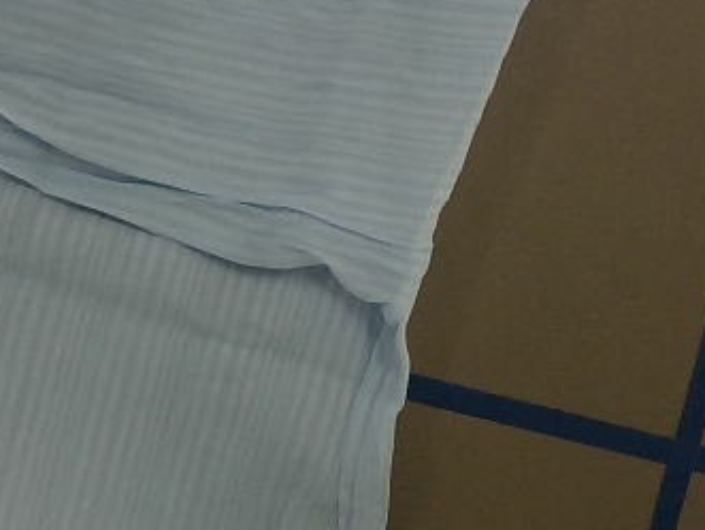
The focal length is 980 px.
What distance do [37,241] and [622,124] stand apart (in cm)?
21.0

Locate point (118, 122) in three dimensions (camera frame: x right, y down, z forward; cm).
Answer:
(-8.1, -4.9, 33.8)

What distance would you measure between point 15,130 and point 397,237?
0.443 ft

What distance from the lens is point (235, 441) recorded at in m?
0.34

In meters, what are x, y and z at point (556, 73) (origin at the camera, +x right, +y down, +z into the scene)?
(0.073, -0.069, 0.352)

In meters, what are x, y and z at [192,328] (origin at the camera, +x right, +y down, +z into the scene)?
(-0.056, 0.022, 0.343)

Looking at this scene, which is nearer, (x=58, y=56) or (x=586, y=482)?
(x=58, y=56)

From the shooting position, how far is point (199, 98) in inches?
13.39

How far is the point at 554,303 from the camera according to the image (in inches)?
13.97

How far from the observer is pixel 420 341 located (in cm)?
35.2

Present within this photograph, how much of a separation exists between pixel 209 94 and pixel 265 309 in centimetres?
7.7

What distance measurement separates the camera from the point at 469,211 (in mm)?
352

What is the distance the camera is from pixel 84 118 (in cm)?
33.7

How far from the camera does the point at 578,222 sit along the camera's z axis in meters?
0.35

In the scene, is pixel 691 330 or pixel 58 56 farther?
pixel 691 330

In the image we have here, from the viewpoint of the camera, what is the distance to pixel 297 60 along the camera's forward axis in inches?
13.44

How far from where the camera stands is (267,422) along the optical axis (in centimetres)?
34.5

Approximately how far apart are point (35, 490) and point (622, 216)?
0.750ft

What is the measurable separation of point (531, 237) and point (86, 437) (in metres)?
0.17

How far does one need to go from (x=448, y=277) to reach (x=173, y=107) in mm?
113
